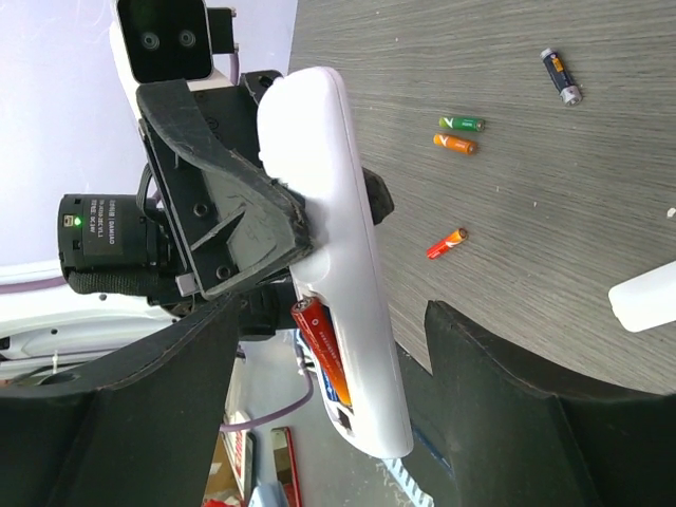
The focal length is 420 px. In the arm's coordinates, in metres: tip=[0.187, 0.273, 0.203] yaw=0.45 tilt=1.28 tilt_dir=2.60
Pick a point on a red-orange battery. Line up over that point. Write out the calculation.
Red-orange battery: at (308, 314)
Where the gripper would land: (331, 303)
Error right in the picture ≈ 0.003 m
Error up in the picture ≈ -0.003 m
Picture right, in the arm's axes = (cos(yaw), sin(yaw)) = (cos(0.45), sin(0.45)) = (0.900, 0.435)
Picture up, in the arm's axes = (-sin(yaw), cos(yaw)) = (-0.435, 0.900)
Move = error right · picture right + error up · picture up = 0.003 · (0.900, 0.435) + (-0.003) · (-0.435, 0.900) = (0.004, -0.001) m
Target = tip + move = (0.187, 0.273) + (0.004, -0.001) = (0.191, 0.272) m
Distance to move = √(0.004² + (-0.001)²) = 0.004 m
Already lined up (within 0.02 m)? 0.004 < 0.02, so yes
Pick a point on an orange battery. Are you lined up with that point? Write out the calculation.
Orange battery: at (454, 143)
Where the gripper would land: (331, 303)
Error right in the picture ≈ -0.111 m (as if seen from straight overhead; perspective puts the point's pixel right of the landing spot)
Error up in the picture ≈ 0.119 m
Picture right, in the arm's axes = (cos(yaw), sin(yaw)) = (cos(0.45), sin(0.45)) = (0.900, 0.435)
Picture up, in the arm's axes = (-sin(yaw), cos(yaw)) = (-0.435, 0.900)
Move = error right · picture right + error up · picture up = -0.111 · (0.900, 0.435) + 0.119 · (-0.435, 0.900) = (-0.152, 0.059) m
Target = tip + move = (0.187, 0.273) + (-0.152, 0.059) = (0.035, 0.332) m
Distance to move = √((-0.152)² + 0.059²) = 0.163 m
Lined up (within 0.02 m)? 0.163 ≥ 0.02, so no
